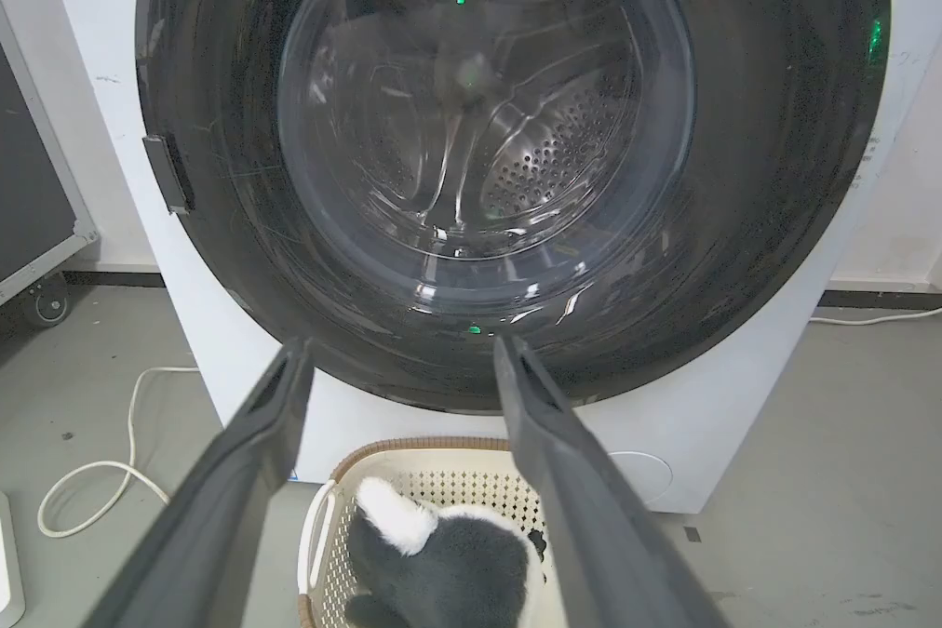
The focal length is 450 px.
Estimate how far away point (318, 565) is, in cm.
42.3
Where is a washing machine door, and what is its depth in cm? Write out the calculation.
Location: (756, 232)
Edge pixels: (179, 207), (837, 207)
Size in the image = 837 - 179 = 658 px
Actual size: about 46.7 cm
Distance from the camera = focal length * actual size / size in the image = 450 * 46.7 / 658 = 31.9 cm
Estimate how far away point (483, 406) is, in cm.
42.0
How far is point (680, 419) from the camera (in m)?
0.461
